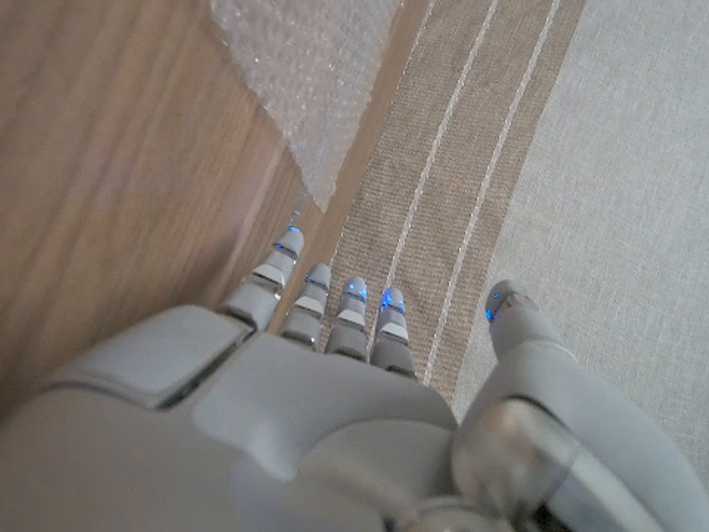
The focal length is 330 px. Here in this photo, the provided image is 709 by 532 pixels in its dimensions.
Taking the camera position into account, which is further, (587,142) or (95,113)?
(587,142)

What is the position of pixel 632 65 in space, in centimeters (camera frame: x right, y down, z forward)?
(54.5, -36.0, 61.5)

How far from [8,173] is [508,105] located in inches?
27.34

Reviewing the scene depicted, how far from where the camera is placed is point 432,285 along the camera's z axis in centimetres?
56.7

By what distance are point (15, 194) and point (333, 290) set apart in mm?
483

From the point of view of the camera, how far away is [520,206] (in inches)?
22.85

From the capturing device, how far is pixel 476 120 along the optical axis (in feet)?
1.989

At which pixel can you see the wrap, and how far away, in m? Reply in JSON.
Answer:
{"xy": [319, 89], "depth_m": 0.250}

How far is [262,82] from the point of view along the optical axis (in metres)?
0.172

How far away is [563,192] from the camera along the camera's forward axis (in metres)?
0.581

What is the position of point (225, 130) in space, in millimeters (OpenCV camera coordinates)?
(-59, -57, 159)

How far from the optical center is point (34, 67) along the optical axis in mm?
83

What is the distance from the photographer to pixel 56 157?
94 millimetres

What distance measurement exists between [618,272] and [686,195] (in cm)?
19.5

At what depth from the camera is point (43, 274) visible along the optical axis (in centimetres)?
10.1

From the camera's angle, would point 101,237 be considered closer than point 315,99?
Yes

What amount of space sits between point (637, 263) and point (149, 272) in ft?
2.392

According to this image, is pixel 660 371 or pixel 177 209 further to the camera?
pixel 660 371
